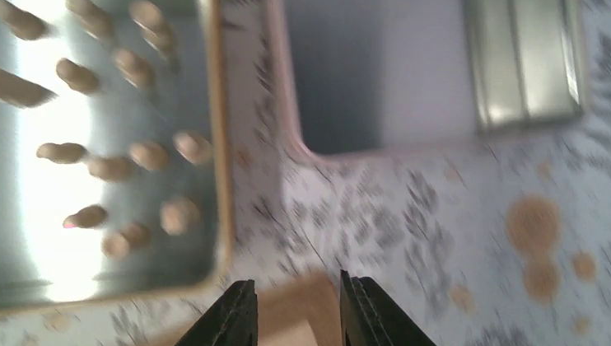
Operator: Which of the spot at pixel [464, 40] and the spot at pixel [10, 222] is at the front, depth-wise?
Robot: The spot at pixel [10, 222], by the look of it.
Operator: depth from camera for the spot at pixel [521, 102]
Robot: About 255 mm.
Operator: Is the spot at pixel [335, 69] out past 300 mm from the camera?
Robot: No
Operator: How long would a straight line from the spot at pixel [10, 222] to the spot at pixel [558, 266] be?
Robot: My estimate is 374 mm.
